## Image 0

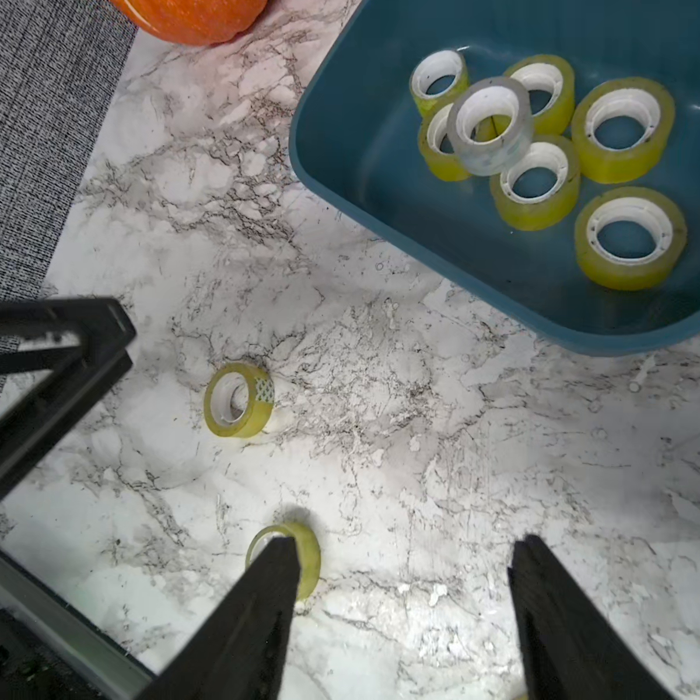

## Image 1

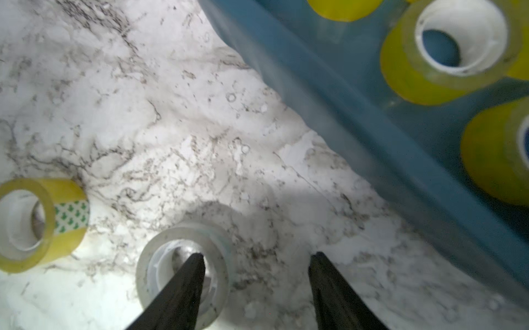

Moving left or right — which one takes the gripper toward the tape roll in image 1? Left.
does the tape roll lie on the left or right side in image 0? Right.
